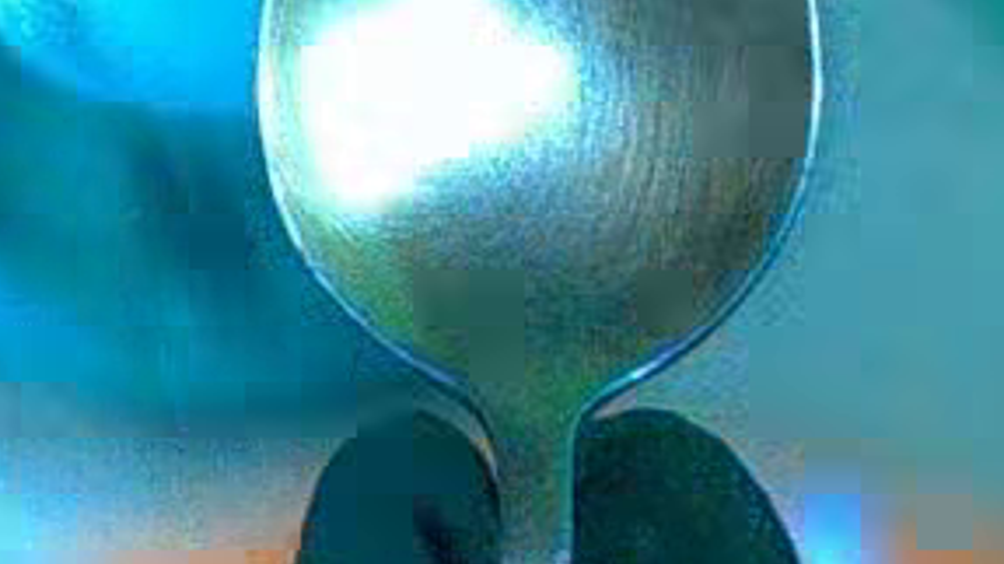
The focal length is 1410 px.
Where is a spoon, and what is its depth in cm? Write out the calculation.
Pixel: (540, 29)
Edges: (261, 65), (752, 279)
Size in pixels = √((752 − 261)² + (279 − 65)²) = 536 px
Physical size ≈ 4.3 cm
Depth = focal length × physical size / size in pixels = 1410 × 4.3 / 536 = 11.3 cm
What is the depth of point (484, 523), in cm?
8.0
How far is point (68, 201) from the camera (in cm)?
29.9
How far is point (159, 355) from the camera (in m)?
0.271
